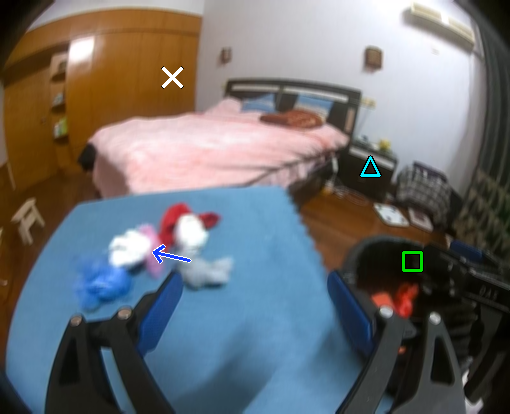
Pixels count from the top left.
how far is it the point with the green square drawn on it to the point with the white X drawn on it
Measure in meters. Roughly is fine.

3.66

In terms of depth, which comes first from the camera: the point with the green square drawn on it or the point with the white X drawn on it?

point with the green square drawn on it

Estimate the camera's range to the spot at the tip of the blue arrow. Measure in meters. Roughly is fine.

0.24

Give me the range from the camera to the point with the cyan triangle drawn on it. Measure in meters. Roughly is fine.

1.54

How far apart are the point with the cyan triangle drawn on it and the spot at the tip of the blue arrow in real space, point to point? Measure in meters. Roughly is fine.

1.85

